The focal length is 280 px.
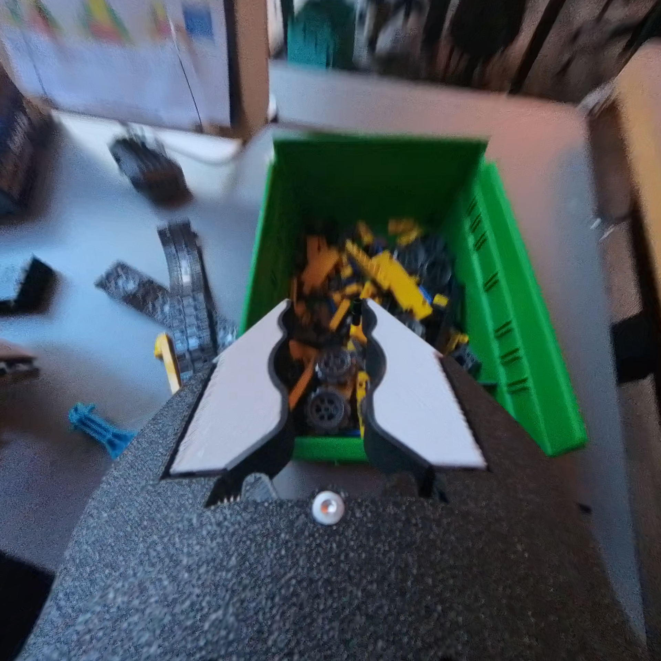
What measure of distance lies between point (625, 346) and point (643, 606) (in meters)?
0.223

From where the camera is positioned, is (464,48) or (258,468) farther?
(464,48)

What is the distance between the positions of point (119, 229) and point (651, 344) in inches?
24.31

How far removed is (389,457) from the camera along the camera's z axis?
70 millimetres

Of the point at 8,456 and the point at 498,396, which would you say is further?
the point at 8,456

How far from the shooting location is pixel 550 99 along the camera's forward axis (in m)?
1.543

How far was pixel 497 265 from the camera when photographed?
238 millimetres

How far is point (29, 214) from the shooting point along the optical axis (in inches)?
14.71

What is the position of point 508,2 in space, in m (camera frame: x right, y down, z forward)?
(0.784, -1.445, 1.221)

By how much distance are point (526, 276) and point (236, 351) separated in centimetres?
21.5

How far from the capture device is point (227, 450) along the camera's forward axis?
0.216 ft

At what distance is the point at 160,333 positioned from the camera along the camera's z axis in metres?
0.301

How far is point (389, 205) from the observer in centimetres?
33.4

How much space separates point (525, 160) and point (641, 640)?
53.3cm

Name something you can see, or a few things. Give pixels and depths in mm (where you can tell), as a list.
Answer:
- green bin [500, 322]: 233 mm
- yellow bar [168, 361]: 280 mm
- small black pin [356, 311]

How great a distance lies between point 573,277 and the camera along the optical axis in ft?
1.080

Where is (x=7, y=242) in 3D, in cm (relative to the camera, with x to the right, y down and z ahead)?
(-41.1, -11.2, 35.3)

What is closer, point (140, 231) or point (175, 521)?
point (175, 521)
